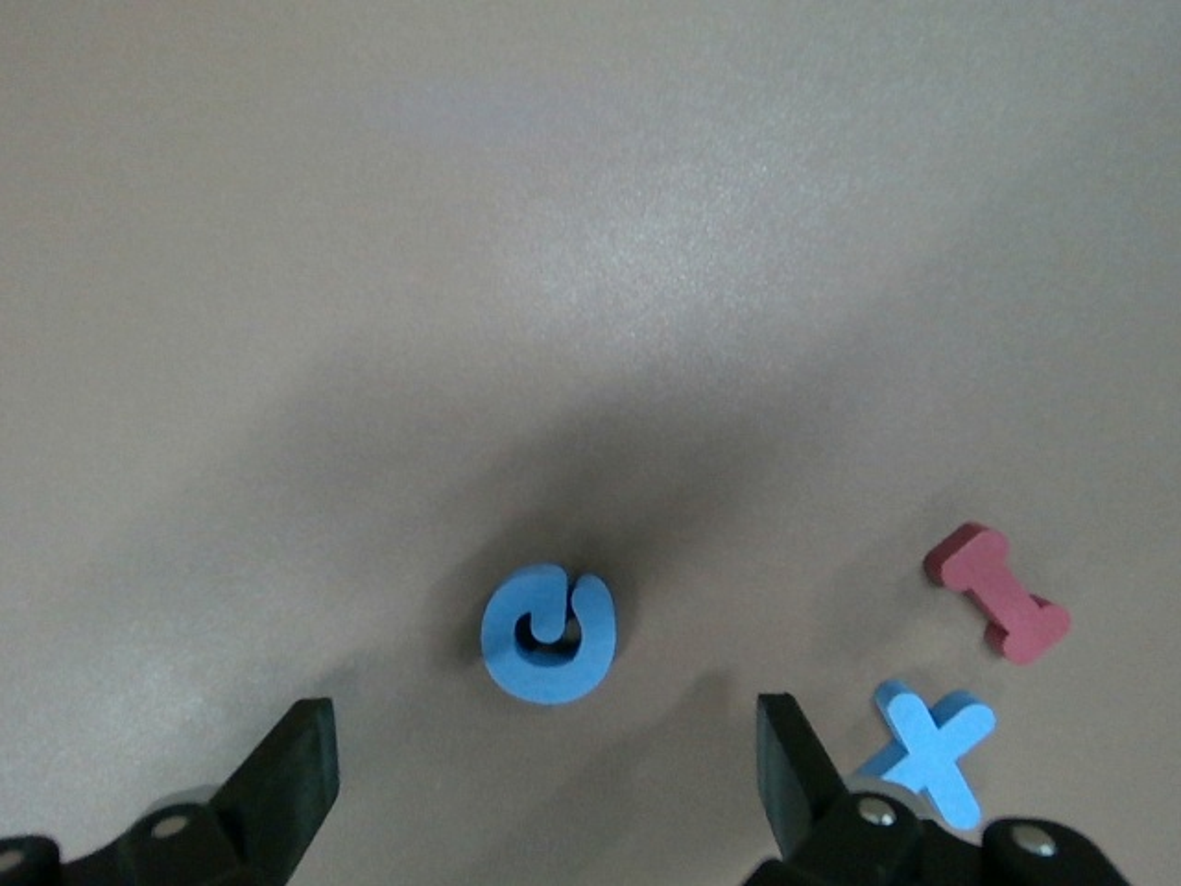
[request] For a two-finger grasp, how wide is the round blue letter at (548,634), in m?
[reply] Approx. 0.032m
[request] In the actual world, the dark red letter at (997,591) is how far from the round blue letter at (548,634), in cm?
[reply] Approx. 10.3cm
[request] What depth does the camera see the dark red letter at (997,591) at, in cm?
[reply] Approx. 16.1cm
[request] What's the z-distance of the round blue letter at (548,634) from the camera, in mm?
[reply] Approx. 165mm
